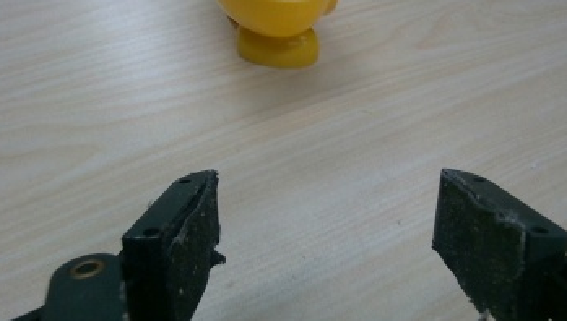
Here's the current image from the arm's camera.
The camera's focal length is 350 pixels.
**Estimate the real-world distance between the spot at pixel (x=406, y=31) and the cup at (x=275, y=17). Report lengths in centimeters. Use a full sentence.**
The Euclidean distance from the spot at pixel (x=406, y=31) to the cup at (x=275, y=17) measures 12.2 centimeters.

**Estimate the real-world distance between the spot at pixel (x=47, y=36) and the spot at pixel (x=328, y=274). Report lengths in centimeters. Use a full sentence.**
The Euclidean distance from the spot at pixel (x=47, y=36) to the spot at pixel (x=328, y=274) measures 21.7 centimeters.

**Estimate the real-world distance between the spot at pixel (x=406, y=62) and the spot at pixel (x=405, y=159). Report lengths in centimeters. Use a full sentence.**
The Euclidean distance from the spot at pixel (x=406, y=62) to the spot at pixel (x=405, y=159) measures 8.2 centimeters.

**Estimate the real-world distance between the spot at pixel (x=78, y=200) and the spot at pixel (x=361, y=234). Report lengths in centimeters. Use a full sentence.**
The Euclidean distance from the spot at pixel (x=78, y=200) to the spot at pixel (x=361, y=234) measures 12.2 centimeters.

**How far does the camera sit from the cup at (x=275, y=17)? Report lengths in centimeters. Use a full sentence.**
The estimated depth of the cup at (x=275, y=17) from the camera is 17.1 centimeters.

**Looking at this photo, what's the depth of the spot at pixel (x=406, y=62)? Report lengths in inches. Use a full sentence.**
From where the picture was taken, the spot at pixel (x=406, y=62) is about 8.9 inches away.

